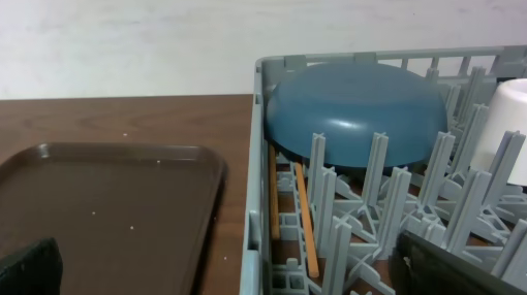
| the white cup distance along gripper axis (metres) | 0.213 |
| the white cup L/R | right |
